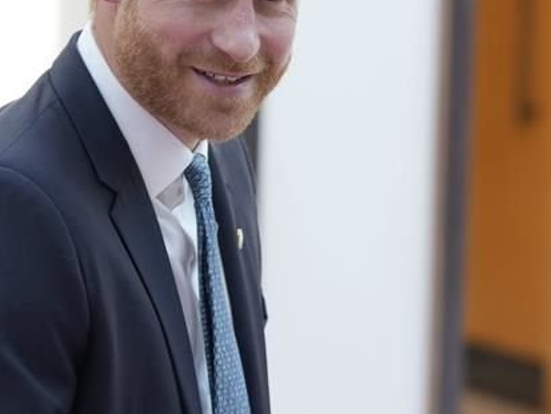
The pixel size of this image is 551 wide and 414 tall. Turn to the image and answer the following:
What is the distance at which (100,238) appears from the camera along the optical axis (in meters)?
3.34

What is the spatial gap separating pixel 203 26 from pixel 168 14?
0.03 metres

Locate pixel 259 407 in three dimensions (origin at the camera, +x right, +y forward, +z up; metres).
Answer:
(-0.02, 3.79, -0.19)

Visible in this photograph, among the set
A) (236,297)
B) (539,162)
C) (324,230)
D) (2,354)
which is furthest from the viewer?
(539,162)

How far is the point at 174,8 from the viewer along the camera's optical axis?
11.0ft

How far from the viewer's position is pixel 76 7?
5.96m

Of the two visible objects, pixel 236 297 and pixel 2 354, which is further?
pixel 236 297

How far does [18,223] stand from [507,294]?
920 centimetres

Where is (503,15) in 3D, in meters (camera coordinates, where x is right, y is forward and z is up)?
(0.68, 12.08, 0.57)

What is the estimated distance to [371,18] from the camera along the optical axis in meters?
6.46

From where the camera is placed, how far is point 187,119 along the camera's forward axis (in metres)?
3.45

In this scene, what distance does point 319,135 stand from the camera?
21.1 ft

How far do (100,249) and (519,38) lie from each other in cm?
861

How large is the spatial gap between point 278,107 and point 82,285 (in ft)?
10.2

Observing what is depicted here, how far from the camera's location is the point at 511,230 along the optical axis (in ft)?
40.3

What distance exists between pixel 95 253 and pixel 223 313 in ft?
1.25

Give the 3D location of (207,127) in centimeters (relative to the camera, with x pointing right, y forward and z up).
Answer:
(-6, 346, 7)

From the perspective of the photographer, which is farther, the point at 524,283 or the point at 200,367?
the point at 524,283

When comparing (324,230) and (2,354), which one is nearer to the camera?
(2,354)

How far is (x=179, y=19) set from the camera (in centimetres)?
335

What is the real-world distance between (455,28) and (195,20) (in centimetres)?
322

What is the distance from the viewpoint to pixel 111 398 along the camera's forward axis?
10.9ft

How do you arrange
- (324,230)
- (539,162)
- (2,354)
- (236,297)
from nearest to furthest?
(2,354) → (236,297) → (324,230) → (539,162)
